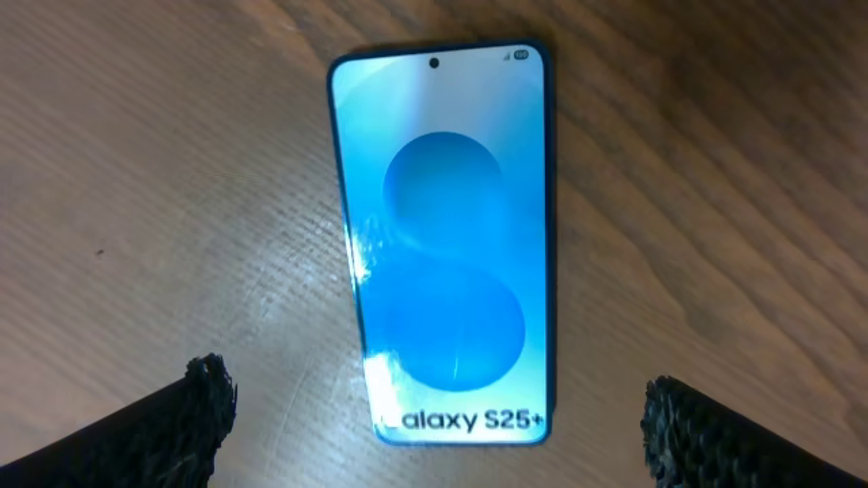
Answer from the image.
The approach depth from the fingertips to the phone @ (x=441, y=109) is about 0.085 metres.
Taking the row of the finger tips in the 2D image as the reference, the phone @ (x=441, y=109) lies above it.
